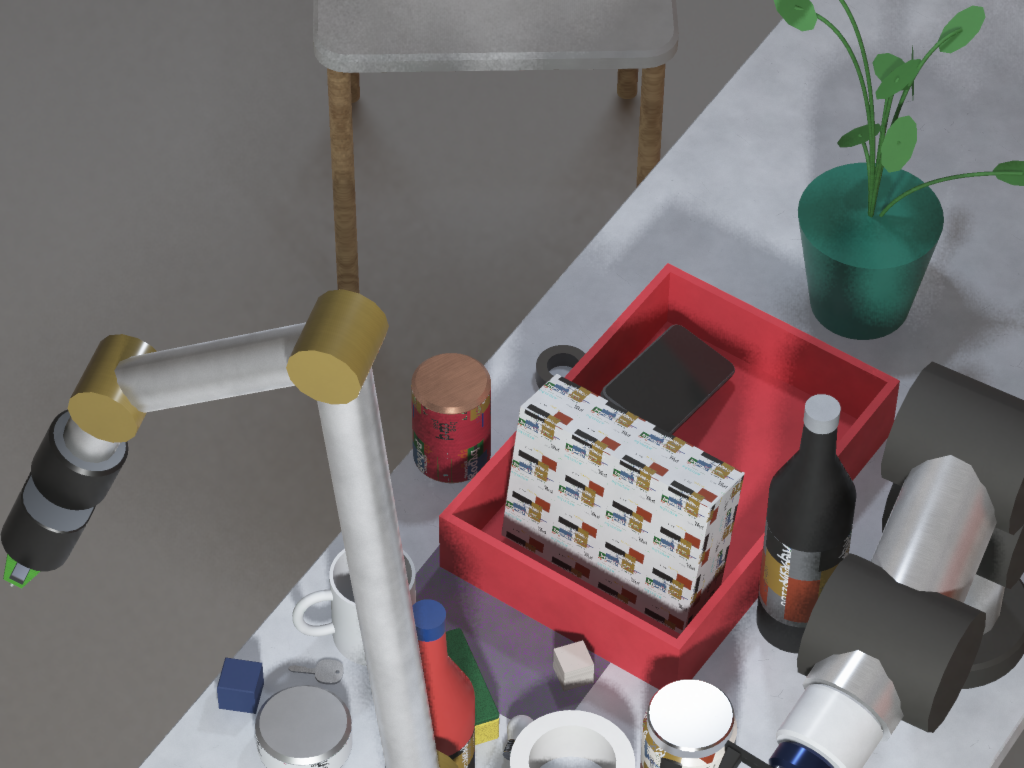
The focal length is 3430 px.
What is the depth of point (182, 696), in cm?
404.7
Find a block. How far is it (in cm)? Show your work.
Location: (240, 685)
Endpoints: (236, 710), (244, 660)
Apparent size = √((244 − 236)² + (710 − 660)²) = 51 px
Actual size ≈ 4.4 cm
Distance = focal length × actual size / apparent size = 3430 × 4.4 / 51 = 295.9 cm
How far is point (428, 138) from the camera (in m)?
4.646
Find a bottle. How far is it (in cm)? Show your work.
Location: (804, 528)
Endpoints: (766, 519), (851, 528)
Apparent size = √((851 − 766)² + (528 − 519)²) = 85 px
Actual size ≈ 7.4 cm
Distance = focal length × actual size / apparent size = 3430 × 7.4 / 85 = 298.6 cm
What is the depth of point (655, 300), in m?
3.307
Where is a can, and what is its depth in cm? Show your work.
Location: (304, 729)
Endpoints: (255, 726), (351, 726)
Apparent size = 351 − 255 = 96 px
Actual size ≈ 8.4 cm
Distance = focal length × actual size / apparent size = 3430 × 8.4 / 96 = 300.1 cm
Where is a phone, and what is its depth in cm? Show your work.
Location: (670, 379)
Endpoints: (640, 354), (696, 410)
Apparent size = √((696 − 640)² + (410 − 354)²) = 79 px
Actual size ≈ 7.7 cm
Distance = focal length × actual size / apparent size = 3430 × 7.7 / 79 = 334.3 cm
